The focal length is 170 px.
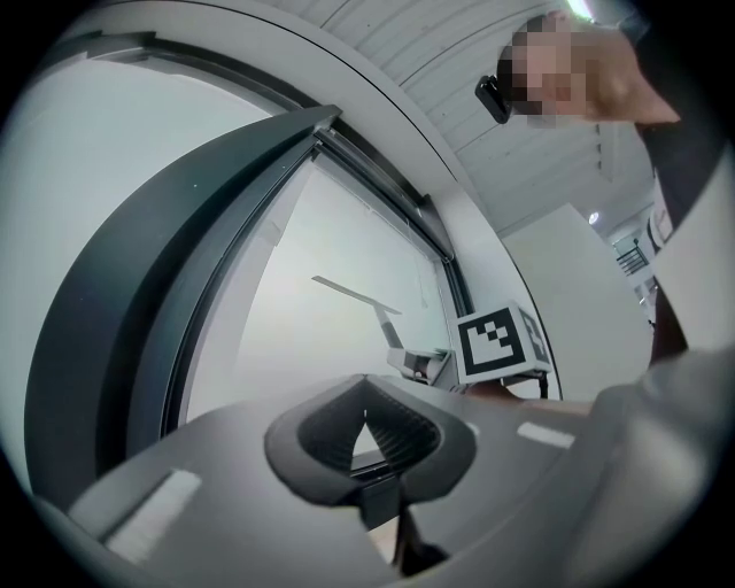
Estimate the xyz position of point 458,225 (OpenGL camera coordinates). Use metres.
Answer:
(0.570, 0.429, -0.958)

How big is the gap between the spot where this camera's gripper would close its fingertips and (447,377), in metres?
0.080

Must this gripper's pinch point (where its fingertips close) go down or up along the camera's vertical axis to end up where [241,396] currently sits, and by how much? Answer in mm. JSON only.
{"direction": "down", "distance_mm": 75}

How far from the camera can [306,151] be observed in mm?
342

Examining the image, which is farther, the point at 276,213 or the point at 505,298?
the point at 505,298

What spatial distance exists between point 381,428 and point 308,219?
0.412 m

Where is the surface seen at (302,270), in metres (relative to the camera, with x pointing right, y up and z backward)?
(-0.121, 0.046, -0.316)

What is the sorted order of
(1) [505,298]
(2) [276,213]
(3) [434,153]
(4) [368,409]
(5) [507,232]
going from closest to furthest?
(4) [368,409], (2) [276,213], (1) [505,298], (3) [434,153], (5) [507,232]

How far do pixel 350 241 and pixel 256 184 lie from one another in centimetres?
28.1

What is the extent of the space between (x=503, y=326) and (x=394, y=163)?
4.418 feet

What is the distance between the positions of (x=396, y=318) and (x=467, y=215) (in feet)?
2.943

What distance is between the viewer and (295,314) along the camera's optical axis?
272 mm

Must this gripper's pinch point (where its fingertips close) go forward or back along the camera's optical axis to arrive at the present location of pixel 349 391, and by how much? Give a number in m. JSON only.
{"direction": "back", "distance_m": 0.023}

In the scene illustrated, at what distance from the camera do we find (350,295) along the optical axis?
0.379 meters

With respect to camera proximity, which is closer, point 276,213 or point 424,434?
point 424,434

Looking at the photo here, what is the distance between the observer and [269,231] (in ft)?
0.951

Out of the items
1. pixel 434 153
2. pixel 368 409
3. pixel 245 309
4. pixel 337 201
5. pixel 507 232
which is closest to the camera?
pixel 368 409

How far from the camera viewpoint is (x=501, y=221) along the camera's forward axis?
1.645 meters

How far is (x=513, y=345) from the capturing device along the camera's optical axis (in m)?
0.110

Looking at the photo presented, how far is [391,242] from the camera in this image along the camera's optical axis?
0.631 m

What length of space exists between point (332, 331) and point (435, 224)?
1059 mm

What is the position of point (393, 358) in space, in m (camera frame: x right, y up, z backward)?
(0.037, -0.088, -0.227)

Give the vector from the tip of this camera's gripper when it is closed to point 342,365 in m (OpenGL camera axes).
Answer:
(-0.050, -0.073, -0.185)

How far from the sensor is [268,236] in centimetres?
28.5

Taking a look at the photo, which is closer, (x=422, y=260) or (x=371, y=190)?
(x=371, y=190)

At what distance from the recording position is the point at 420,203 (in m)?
1.259

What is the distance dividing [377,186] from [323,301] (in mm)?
462
